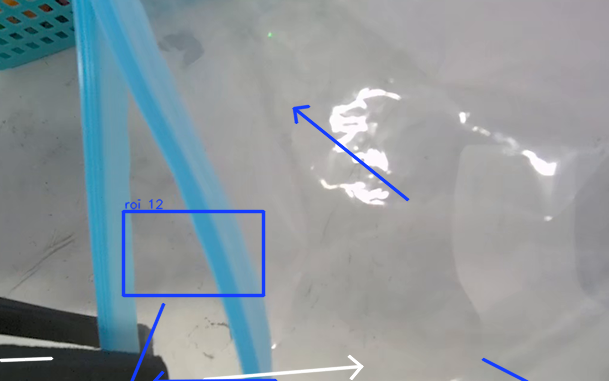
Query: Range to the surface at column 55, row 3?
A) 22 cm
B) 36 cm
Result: A
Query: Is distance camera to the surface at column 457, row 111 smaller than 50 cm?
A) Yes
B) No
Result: A
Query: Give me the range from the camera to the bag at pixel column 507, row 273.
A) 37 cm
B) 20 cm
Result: B
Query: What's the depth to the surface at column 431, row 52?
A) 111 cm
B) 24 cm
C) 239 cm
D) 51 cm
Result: B
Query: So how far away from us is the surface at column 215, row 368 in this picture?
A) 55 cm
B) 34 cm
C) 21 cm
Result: C
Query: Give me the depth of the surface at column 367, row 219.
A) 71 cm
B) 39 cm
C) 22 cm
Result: C
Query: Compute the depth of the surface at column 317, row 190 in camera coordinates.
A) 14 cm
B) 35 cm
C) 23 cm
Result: C
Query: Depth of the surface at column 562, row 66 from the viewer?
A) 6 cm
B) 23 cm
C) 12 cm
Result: B
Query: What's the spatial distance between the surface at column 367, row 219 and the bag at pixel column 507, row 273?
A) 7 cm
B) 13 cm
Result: A
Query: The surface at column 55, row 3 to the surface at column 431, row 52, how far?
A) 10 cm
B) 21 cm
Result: B
